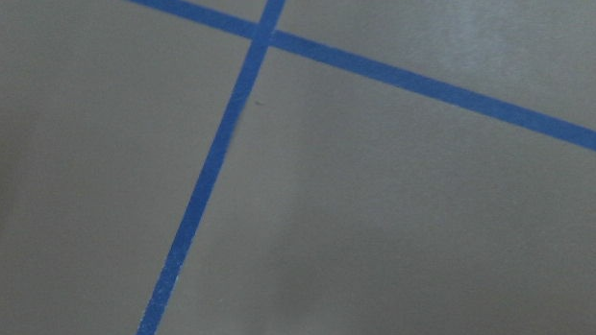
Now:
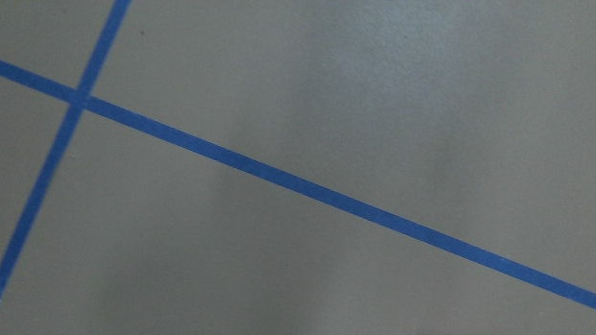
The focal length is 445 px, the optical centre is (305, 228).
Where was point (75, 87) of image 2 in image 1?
[258, 22]
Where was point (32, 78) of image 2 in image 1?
[208, 16]
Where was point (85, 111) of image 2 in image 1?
[270, 48]
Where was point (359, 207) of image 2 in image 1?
out of view
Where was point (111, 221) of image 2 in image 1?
[304, 174]
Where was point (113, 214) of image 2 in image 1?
[307, 166]
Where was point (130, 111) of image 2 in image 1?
[322, 44]
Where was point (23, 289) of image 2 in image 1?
[203, 260]
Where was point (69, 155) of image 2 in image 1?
[253, 99]
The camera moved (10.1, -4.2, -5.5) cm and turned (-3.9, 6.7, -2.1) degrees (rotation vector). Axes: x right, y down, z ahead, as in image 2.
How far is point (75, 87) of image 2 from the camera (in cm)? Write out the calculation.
Same point in image 1: (258, 22)
Lens distortion: small
Without the rotation = (258, 22) rotated by (3.9, -6.7, 2.1) degrees = (210, -23)
Parallax in x = 210 - 75 = 135 px
Pixels from centre = 210 - 305 = -95 px
Depth = (focal length * move right - pixels from centre * move ahead) / parallax = (445 * 10.1 - (-95) * (-5.5)) / 135 = (4494.5 - 522.5) / 135 = 3972 / 135 = 29.4 cm
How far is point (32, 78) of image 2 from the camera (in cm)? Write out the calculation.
Same point in image 1: (208, 16)
Lens distortion: small
Without the rotation = (208, 16) rotated by (3.9, -6.7, 2.1) degrees = (156, -35)
Parallax in x = 156 - 32 = 124 px
Pixels from centre = 156 - 305 = -149 px
Depth = (focal length * move right - pixels from centre * move ahead) / parallax = (445 * 10.1 - (-149) * (-5.5)) / 124 = (4494.5 - 819.5) / 124 = 3675 / 124 = 29.6 cm
